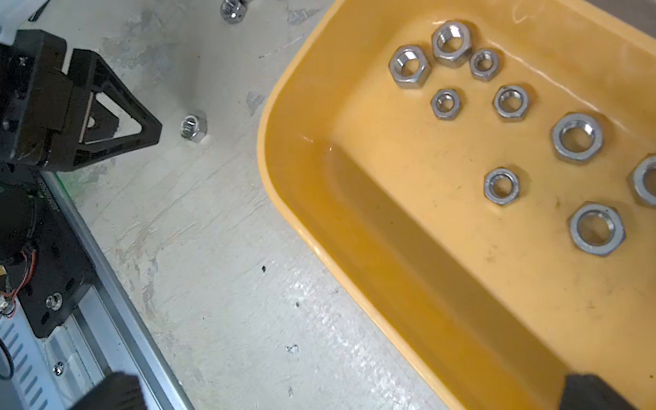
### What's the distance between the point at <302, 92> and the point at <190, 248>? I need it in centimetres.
approx 16.0 centimetres

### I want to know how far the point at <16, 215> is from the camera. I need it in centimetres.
40.1 centimetres, roughly.

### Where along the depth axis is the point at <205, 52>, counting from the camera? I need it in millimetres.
Its depth is about 375 millimetres.

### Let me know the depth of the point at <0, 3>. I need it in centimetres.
Depth: 22.1 centimetres.

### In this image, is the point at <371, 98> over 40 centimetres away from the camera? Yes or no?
no

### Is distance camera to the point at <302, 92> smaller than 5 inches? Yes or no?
no

